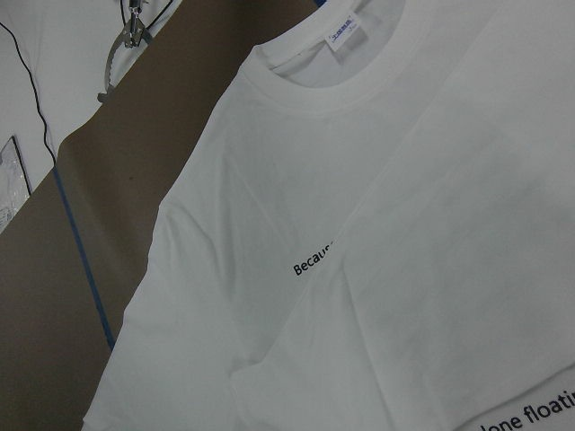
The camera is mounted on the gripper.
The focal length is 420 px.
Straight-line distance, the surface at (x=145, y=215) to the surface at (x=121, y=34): 347 millimeters.
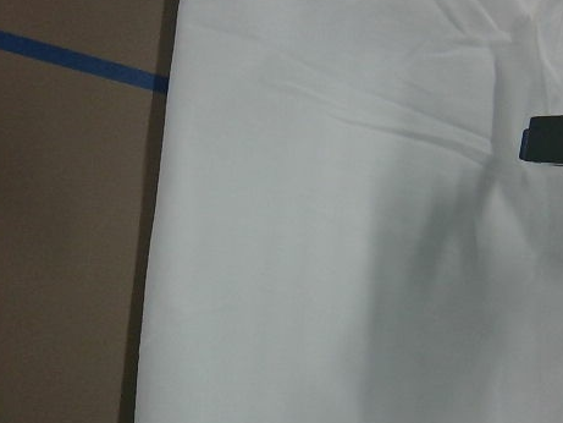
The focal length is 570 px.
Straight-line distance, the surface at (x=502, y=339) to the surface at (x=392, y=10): 237 millimeters.
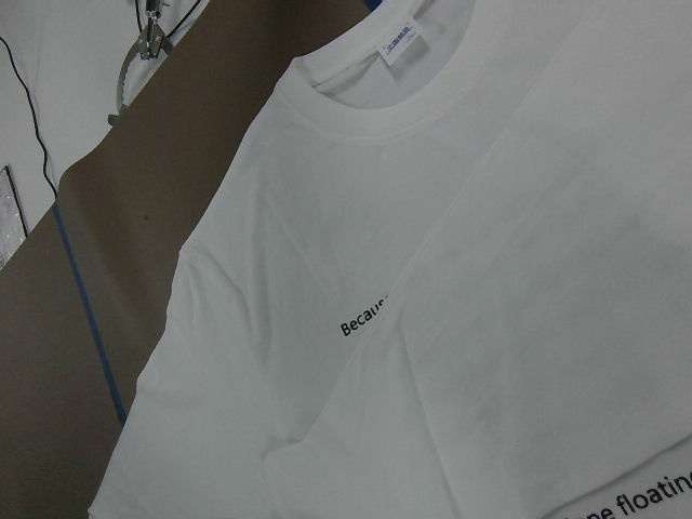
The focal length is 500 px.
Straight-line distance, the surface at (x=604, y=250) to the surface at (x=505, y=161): 75 millimeters.
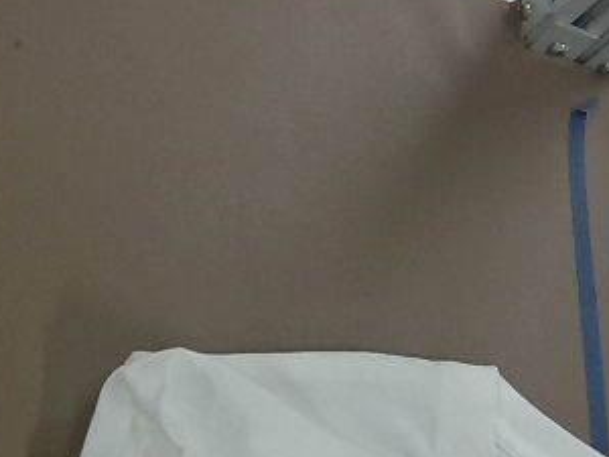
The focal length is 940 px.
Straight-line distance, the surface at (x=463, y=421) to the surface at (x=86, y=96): 202 millimeters.
